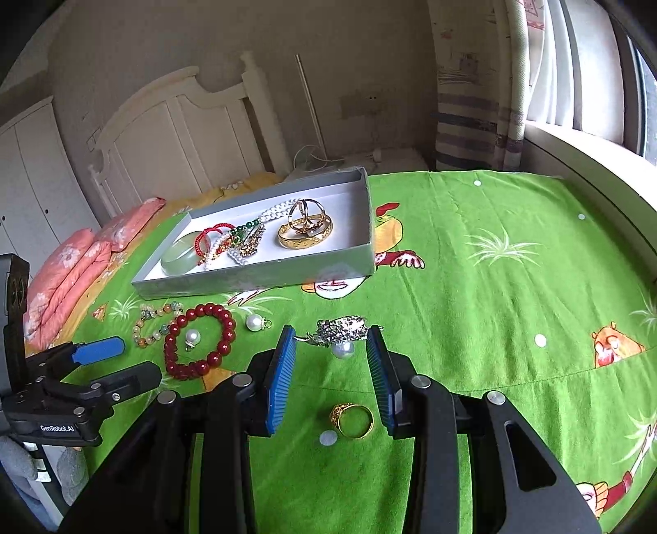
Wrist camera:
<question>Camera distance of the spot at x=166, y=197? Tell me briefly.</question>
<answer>Roughly 47 inches.</answer>
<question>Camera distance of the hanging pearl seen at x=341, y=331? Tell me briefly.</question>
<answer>Roughly 5 inches.</answer>
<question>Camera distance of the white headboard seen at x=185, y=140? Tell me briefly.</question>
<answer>Roughly 38 inches.</answer>
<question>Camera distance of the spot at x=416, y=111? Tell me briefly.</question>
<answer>Roughly 31 inches.</answer>
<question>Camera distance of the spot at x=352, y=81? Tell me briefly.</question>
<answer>Roughly 30 inches.</answer>
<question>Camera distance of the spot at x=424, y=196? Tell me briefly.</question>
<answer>Roughly 11 inches.</answer>
